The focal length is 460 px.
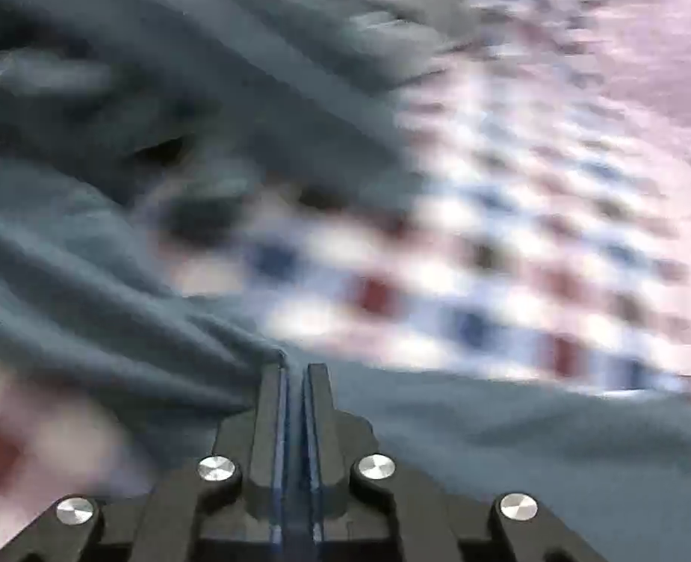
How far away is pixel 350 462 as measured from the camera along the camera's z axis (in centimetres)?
8.4

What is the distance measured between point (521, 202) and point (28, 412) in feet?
0.94

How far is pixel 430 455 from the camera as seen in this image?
0.467ft

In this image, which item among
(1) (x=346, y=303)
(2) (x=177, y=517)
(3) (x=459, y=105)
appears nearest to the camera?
(2) (x=177, y=517)

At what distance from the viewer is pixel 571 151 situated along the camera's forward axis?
345 mm

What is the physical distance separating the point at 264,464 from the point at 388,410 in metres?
0.08

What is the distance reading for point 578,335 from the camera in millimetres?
217

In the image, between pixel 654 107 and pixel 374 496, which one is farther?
pixel 654 107

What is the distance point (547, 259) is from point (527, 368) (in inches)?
3.06

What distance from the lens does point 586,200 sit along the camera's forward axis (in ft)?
0.98

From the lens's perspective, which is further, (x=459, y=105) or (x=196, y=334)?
(x=459, y=105)

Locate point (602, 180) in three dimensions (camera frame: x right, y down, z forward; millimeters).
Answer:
(208, -77, 321)

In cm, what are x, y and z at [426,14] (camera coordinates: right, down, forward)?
(9.4, -28.2, 42.8)

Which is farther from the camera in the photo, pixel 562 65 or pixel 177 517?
pixel 562 65

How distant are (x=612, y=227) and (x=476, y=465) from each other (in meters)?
0.22

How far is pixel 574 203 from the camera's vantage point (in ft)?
0.96

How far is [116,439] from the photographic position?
129mm

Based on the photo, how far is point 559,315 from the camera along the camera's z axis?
224 millimetres

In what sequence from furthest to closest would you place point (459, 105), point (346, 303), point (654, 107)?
point (654, 107) → point (459, 105) → point (346, 303)

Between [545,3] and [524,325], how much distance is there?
0.48 meters

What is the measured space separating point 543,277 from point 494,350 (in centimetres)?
6.3

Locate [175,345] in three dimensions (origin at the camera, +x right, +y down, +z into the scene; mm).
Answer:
(-50, 20, 129)

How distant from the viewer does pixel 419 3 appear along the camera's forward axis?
422 mm
